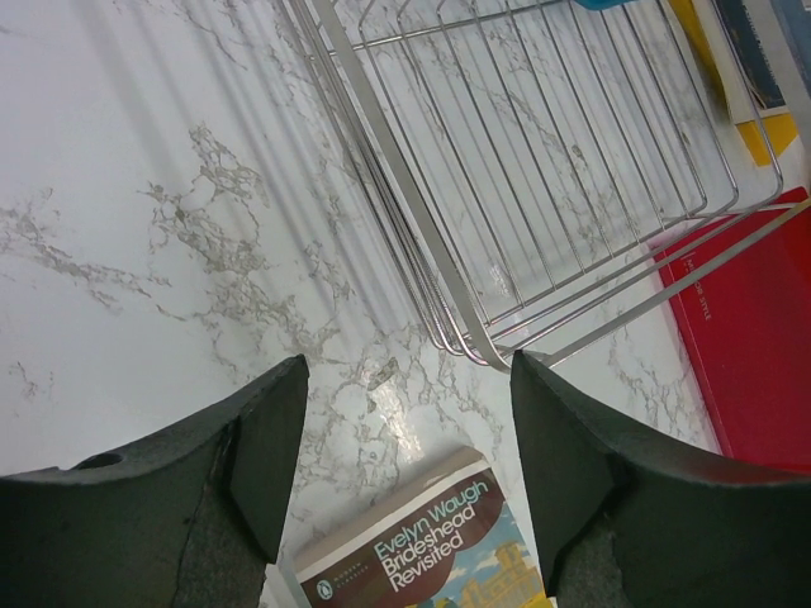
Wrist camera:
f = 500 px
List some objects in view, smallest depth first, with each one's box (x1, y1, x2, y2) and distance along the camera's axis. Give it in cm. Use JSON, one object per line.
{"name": "metal wire rack", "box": [288, 0, 803, 370], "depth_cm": 37.7}
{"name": "red book", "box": [660, 210, 811, 472], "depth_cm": 43.5}
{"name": "yellow book", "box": [669, 0, 797, 166], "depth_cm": 48.9}

